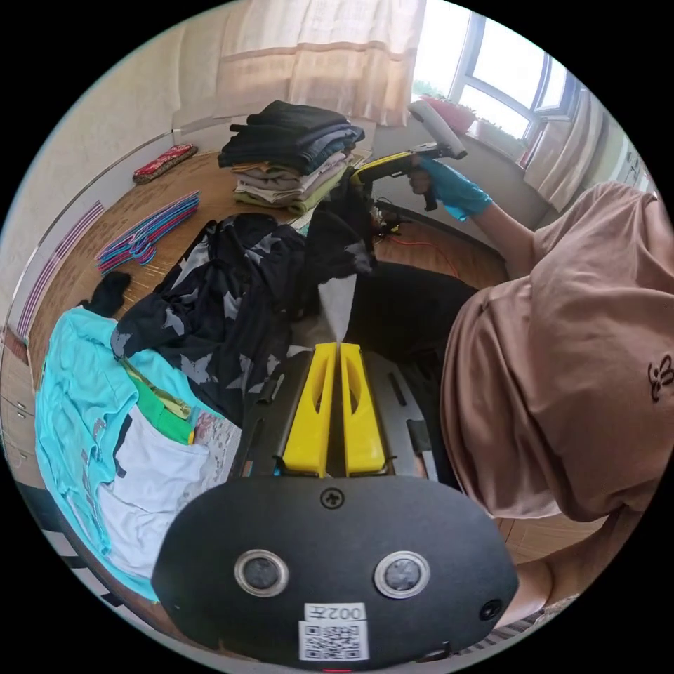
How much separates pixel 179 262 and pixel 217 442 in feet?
1.736

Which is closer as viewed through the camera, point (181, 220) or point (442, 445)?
point (442, 445)

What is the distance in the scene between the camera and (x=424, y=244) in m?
1.496

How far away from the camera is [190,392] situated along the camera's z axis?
0.280 m

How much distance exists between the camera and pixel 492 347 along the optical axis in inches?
9.38

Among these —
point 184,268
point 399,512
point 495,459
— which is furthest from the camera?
point 184,268

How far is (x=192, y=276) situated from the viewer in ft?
1.272

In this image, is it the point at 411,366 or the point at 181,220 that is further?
the point at 181,220

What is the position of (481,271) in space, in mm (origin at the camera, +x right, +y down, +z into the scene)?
(1309, -656, 1479)

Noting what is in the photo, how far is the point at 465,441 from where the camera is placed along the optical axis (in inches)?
8.40

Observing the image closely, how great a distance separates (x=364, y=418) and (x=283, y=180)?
28.66 inches

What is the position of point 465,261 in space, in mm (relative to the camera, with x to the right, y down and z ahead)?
(1134, -733, 1495)

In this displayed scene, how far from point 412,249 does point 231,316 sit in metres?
1.521

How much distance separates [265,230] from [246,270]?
0.520 feet

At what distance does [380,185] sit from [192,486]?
7.166 ft

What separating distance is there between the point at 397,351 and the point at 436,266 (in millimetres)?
1396

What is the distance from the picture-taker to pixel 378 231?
1434mm

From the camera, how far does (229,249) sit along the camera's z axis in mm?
432

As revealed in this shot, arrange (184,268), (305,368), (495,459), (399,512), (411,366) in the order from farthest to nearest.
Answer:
(184,268)
(411,366)
(495,459)
(305,368)
(399,512)

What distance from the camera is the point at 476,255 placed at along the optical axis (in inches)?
61.79

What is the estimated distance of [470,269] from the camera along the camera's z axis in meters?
1.462

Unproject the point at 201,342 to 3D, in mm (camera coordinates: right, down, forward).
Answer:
(-265, -1, 325)

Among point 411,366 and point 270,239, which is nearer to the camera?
point 411,366
